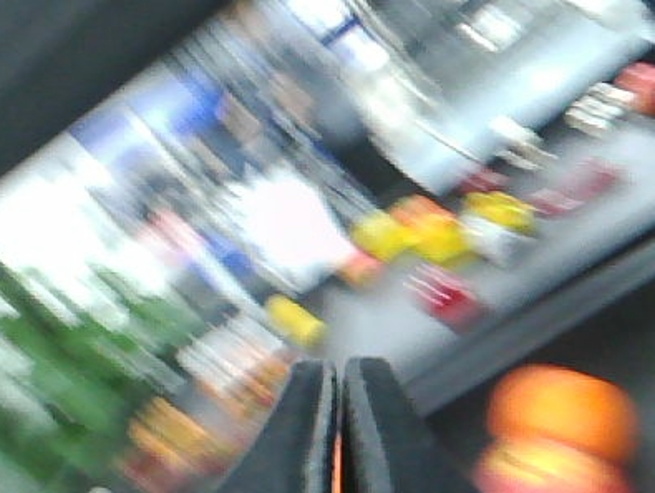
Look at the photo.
### delta depth the spot at pixel column 521, row 226 vs the spot at pixel column 514, row 307? No need to be exact.
It's 34 cm deeper.

### delta depth the spot at pixel column 440, row 359 vs the spot at pixel column 360, row 420? No need to be exact.
It's 87 cm deeper.

### The spot at pixel column 440, row 359 is how far from the spot at pixel column 514, row 307? No need to be exact.
About 11 cm.

### How far apart are the spot at pixel column 521, row 226 and the spot at pixel column 370, row 482 in real space, point to point? No need to be exact.
Best guess: 124 cm.

### What's the range from the camera to the spot at pixel column 440, row 478? No need to be exact.
About 9 cm from the camera.

### So how far away from us is the spot at pixel column 370, row 482 in this picture? No need to be exact.
9 cm, roughly.

